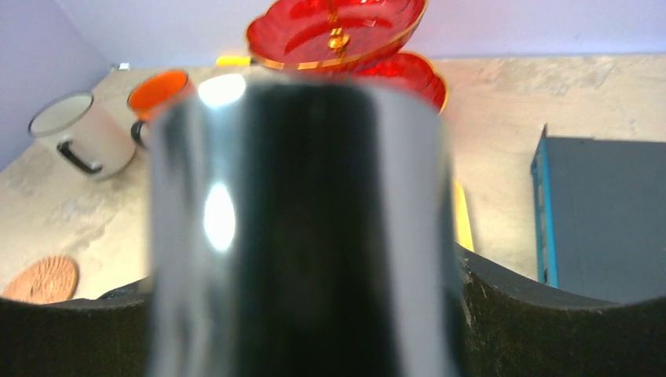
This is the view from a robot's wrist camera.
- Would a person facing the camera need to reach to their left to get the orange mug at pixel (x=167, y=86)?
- No
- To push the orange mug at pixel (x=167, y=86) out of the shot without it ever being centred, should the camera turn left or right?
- Right
